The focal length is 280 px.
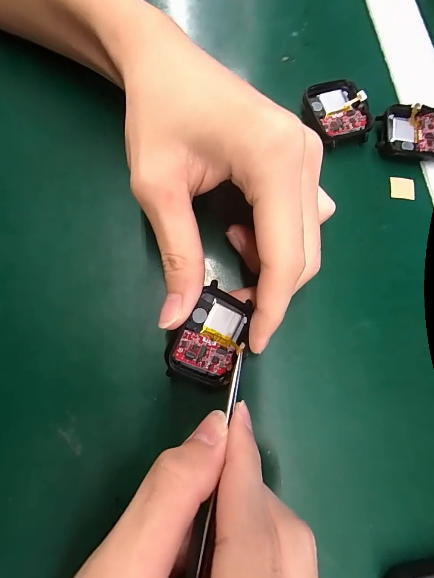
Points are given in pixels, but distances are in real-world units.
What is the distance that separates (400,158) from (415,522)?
0.207m

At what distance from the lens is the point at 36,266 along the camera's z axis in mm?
164

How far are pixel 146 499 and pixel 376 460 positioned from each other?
0.122 m

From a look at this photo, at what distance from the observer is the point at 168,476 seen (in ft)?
0.318

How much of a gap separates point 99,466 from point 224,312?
9.9 cm

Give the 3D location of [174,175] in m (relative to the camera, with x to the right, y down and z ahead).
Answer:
(-0.018, -0.048, 0.119)

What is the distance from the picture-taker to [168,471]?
9.8 centimetres

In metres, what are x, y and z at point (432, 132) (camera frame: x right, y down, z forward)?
(0.141, -0.103, 0.184)

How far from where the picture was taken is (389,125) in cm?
18.8

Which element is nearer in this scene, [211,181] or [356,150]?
[211,181]

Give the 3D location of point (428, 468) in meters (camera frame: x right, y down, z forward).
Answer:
(0.110, 0.094, 0.147)

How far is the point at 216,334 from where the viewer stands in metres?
0.139

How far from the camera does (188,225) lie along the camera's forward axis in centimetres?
12.6

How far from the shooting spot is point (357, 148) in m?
0.187

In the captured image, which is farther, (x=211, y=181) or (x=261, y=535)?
(x=211, y=181)

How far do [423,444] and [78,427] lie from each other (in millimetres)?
181

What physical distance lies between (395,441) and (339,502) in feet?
0.145

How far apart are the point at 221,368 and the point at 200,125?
0.109 m

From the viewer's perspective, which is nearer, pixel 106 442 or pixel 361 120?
pixel 106 442

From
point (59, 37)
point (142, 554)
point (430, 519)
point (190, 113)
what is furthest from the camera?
point (59, 37)

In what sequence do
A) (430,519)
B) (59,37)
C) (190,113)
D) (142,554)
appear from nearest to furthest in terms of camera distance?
(142,554) < (190,113) < (430,519) < (59,37)

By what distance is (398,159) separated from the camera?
0.603 feet

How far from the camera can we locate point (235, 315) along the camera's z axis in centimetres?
14.1
